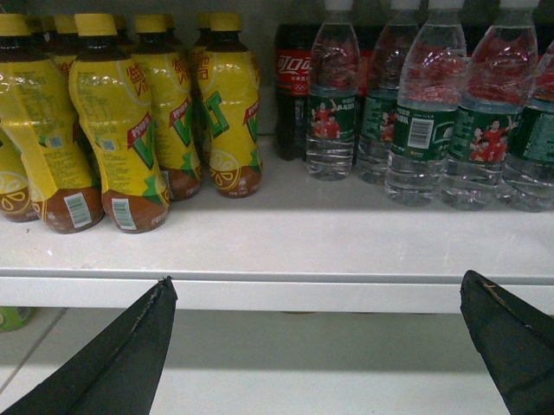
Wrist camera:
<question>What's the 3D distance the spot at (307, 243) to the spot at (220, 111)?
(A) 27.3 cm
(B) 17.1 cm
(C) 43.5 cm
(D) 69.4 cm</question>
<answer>B</answer>
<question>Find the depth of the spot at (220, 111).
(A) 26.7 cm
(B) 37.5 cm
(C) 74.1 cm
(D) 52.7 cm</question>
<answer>B</answer>
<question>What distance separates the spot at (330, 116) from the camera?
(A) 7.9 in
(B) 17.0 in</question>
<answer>B</answer>
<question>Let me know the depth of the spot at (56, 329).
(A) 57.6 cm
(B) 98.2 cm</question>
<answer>A</answer>
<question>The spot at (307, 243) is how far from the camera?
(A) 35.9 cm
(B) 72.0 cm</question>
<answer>A</answer>
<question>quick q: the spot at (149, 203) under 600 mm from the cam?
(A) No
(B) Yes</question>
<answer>B</answer>
